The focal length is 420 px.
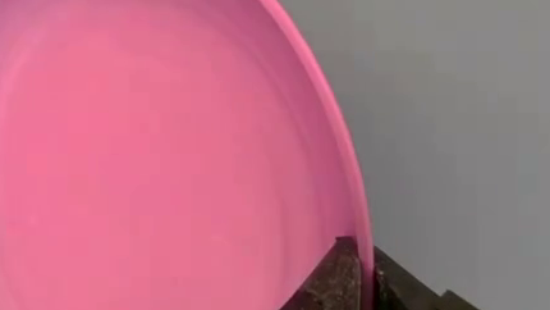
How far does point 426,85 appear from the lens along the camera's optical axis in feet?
0.676

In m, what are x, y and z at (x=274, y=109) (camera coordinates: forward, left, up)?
(0.124, 0.000, 0.013)

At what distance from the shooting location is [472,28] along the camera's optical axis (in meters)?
0.200

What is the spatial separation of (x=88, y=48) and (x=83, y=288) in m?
0.092

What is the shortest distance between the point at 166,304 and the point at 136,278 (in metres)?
0.016

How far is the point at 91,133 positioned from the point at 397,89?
14.1 centimetres

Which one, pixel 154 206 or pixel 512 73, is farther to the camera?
pixel 512 73

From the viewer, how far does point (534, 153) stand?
19.4cm

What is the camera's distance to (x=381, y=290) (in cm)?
7.9

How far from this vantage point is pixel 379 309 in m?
0.081

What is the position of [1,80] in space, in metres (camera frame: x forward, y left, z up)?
(0.168, 0.102, 0.028)

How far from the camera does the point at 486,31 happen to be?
19.9cm

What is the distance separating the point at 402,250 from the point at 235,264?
0.108 metres

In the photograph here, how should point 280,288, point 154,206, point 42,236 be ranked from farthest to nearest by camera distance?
point 42,236, point 154,206, point 280,288

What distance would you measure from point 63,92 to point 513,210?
0.206 m

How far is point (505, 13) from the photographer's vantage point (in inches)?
7.73

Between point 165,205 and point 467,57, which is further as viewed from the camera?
point 467,57

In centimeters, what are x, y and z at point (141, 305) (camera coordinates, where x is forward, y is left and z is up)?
(15.8, 5.0, -5.7)

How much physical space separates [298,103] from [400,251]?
129 millimetres

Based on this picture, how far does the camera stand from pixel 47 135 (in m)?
0.167

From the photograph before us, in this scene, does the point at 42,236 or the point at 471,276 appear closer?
the point at 42,236

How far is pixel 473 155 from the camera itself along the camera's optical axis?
201 mm

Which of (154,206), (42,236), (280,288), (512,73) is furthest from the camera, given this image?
(512,73)
